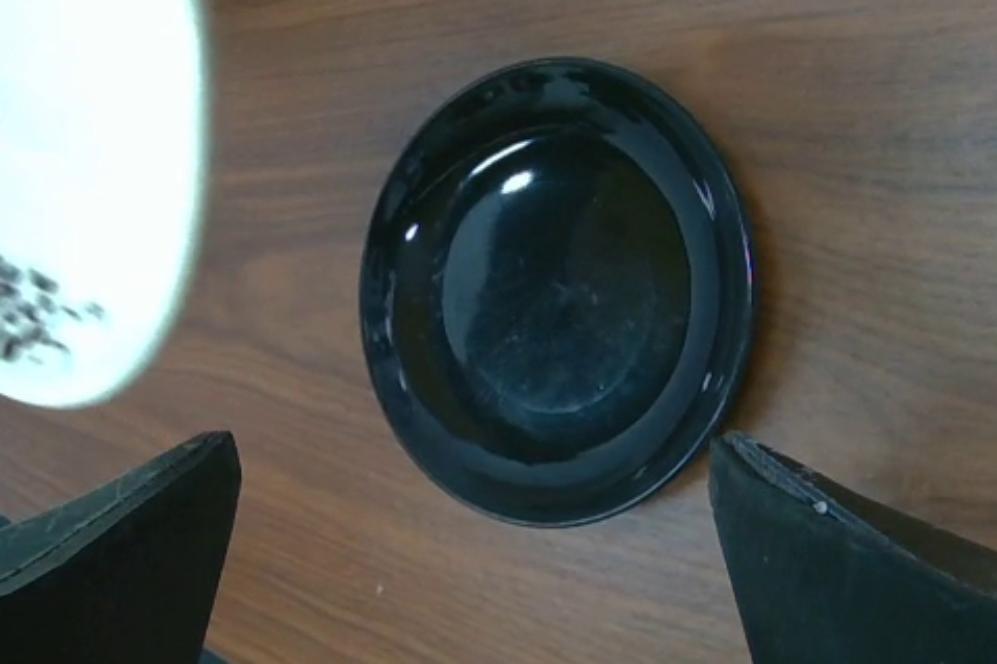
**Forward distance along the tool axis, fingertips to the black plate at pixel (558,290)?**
approx. 10.9cm

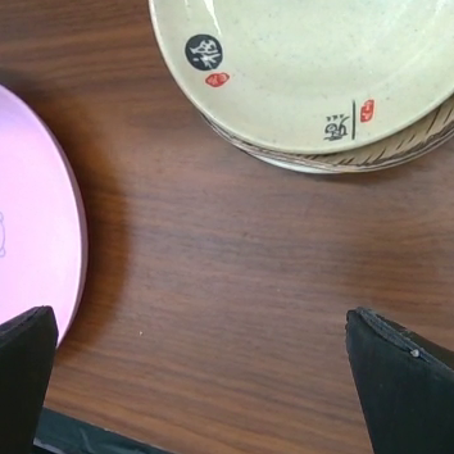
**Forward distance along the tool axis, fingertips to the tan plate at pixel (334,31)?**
approx. 13.1cm

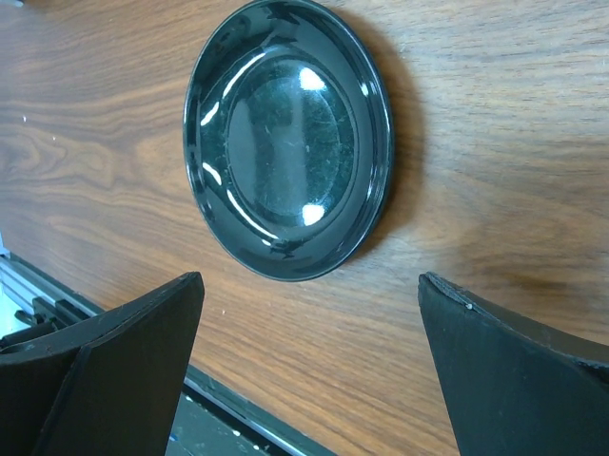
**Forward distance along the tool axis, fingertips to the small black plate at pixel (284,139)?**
approx. 9.7cm

